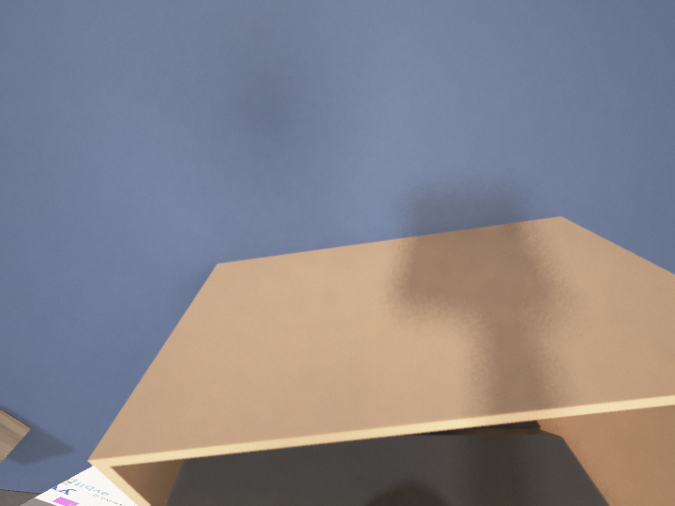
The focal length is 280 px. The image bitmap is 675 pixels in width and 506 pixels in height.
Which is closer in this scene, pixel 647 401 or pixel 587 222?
pixel 647 401

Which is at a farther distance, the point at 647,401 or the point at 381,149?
the point at 381,149

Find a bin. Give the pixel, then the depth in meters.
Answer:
(417, 355), 0.067 meters

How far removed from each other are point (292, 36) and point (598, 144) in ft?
0.375

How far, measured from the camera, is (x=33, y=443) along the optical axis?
0.184m

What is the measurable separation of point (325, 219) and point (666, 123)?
0.127 meters

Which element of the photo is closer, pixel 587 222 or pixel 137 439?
pixel 137 439

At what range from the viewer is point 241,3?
8.2 centimetres

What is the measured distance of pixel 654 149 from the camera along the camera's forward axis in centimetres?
10.5

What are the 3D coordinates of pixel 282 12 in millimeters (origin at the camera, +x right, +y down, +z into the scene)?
(-16, -71, 83)

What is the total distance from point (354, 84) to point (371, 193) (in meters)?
0.037

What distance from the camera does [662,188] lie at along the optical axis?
11.3 cm

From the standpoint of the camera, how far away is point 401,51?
88mm

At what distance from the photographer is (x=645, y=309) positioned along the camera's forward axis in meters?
0.070

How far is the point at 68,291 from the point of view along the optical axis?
0.128 metres

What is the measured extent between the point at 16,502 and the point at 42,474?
57 mm

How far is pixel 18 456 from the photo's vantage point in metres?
0.191

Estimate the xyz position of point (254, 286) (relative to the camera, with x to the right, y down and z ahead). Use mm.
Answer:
(-30, 12, 104)
